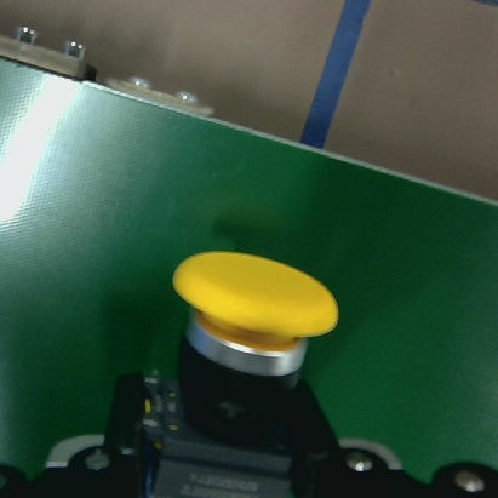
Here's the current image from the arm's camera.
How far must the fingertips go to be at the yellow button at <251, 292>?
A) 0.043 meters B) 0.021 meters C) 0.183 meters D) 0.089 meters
A)
